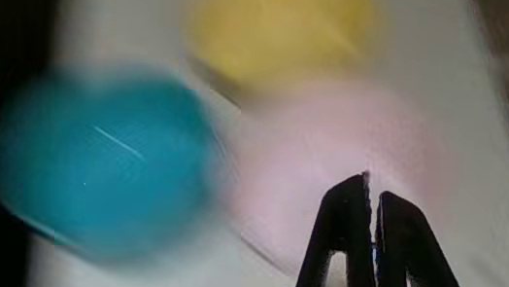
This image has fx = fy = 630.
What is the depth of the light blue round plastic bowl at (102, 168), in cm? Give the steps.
Actual size ≈ 11.1 cm
Endpoints: (102, 75), (102, 261)
Size in pixels = 261 − 75 = 186 px
Depth = focal length × actual size / size in pixels = 630 × 11.1 / 186 = 37.6 cm
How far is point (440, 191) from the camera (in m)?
0.37
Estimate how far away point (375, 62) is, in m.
0.42
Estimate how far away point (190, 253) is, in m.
0.36
